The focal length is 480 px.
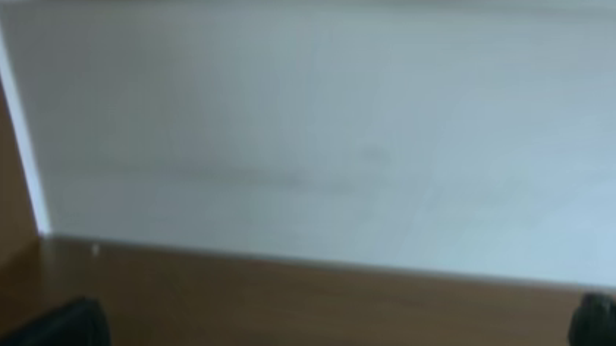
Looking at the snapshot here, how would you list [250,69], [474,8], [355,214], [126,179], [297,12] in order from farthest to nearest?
[126,179], [355,214], [250,69], [297,12], [474,8]

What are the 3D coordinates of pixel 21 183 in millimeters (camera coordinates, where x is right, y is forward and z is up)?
(-422, 737, -15)

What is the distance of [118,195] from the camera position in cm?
73.7

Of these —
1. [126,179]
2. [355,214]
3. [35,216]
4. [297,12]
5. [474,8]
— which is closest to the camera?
[474,8]

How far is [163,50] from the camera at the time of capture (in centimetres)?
62.9

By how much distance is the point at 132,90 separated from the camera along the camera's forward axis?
66.2cm

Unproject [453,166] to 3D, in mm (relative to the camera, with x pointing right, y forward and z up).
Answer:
(189, 605, 9)

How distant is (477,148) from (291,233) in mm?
287

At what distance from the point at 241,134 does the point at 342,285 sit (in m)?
0.245

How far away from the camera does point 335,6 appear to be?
55.9 centimetres

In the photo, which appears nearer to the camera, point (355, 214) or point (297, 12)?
point (297, 12)

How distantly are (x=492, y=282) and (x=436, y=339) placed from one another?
0.148 meters

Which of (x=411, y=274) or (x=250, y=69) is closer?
(x=250, y=69)

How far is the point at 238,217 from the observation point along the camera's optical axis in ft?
2.316

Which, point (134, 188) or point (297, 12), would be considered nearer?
point (297, 12)

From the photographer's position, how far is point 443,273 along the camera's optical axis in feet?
2.169

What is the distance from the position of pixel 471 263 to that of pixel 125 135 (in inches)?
20.39

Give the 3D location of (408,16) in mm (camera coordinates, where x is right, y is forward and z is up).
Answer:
(119, 545, 184)

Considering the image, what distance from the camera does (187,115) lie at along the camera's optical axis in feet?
2.159

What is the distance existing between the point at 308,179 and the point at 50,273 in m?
0.377

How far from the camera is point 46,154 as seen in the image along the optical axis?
2.417 feet

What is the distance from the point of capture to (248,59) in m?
0.609

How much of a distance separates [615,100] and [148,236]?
2.197 ft
